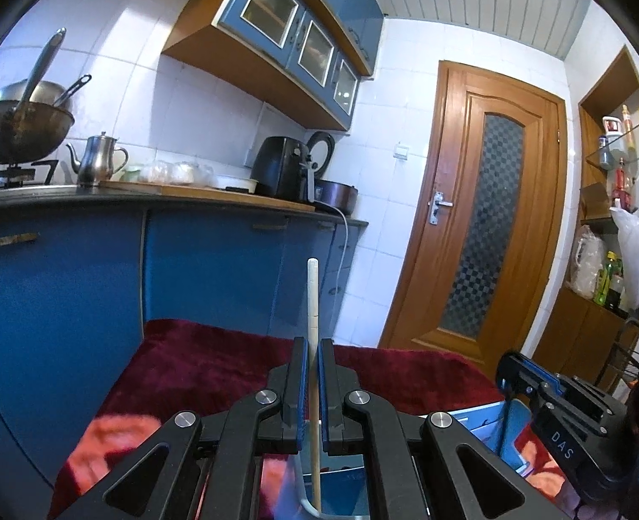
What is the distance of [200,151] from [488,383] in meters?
1.202

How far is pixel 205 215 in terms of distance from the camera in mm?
497

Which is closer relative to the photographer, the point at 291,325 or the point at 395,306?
the point at 291,325

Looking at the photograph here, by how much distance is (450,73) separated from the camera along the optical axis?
1133mm

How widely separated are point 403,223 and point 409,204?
11.1 cm

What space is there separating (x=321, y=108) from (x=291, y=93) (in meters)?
0.191

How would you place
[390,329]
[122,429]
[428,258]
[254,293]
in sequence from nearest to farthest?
1. [122,429]
2. [254,293]
3. [428,258]
4. [390,329]

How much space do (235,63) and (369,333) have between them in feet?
5.090

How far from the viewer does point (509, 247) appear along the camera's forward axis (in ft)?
3.730

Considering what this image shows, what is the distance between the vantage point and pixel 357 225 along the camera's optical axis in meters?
1.408

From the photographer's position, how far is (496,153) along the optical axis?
111.1 centimetres

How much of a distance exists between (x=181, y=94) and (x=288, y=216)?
26.41 inches

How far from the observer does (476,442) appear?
0.049 meters

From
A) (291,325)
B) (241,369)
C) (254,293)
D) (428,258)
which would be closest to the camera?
(241,369)

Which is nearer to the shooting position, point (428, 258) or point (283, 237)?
point (283, 237)

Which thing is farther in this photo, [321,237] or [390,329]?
[390,329]

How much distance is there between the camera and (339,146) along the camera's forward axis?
4.919 ft

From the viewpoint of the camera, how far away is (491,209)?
116.6cm

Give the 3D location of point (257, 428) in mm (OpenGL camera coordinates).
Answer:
(-17, -47, -61)

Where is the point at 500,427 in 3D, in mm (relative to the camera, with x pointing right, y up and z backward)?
(157, -139, -148)

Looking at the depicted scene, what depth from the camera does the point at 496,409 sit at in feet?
0.491

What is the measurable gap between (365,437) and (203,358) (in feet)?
0.978

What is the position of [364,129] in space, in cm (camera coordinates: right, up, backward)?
(26.8, 78.8, -142.3)
